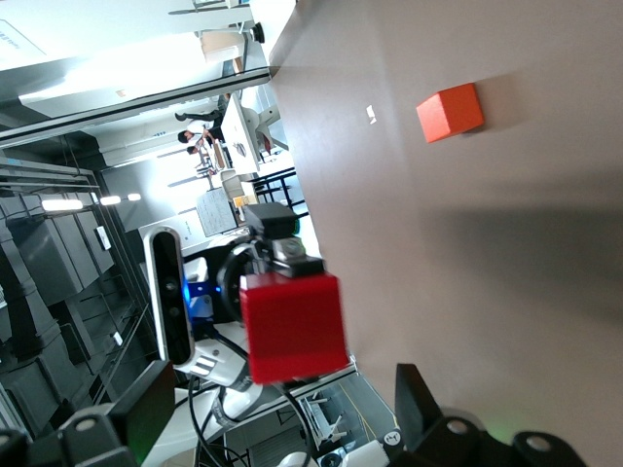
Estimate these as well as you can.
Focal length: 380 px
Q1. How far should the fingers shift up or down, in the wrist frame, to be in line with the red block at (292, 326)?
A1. 9 mm up in the wrist view.

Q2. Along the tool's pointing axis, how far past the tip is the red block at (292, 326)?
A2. 32 mm forward.

